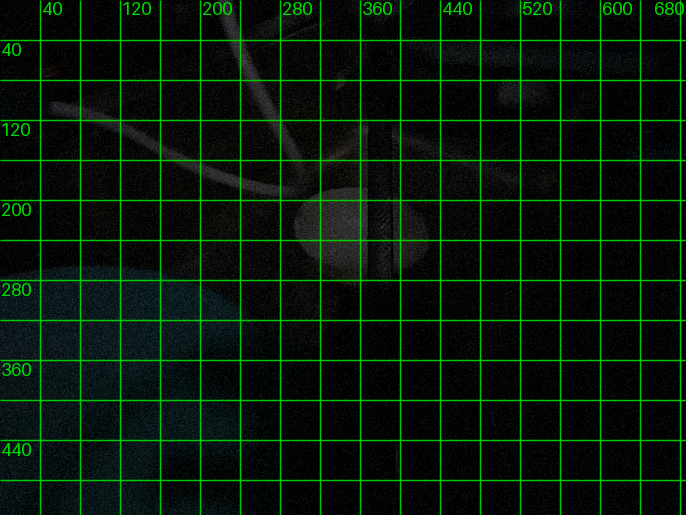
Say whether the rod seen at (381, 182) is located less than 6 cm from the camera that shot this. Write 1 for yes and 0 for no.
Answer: 0
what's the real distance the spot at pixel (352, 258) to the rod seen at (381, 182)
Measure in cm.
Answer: 41.7 cm
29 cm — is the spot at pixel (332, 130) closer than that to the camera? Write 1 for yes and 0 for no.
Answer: 0
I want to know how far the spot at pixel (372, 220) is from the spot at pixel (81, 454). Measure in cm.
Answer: 12.9 cm
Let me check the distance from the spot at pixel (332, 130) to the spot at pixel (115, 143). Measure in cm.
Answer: 31.6 cm
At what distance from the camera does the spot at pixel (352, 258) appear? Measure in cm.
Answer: 51.7 cm
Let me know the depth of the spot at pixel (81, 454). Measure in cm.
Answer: 14.6 cm
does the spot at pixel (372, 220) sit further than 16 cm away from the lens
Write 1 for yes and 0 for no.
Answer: 0
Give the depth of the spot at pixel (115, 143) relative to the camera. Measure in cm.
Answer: 37.3 cm
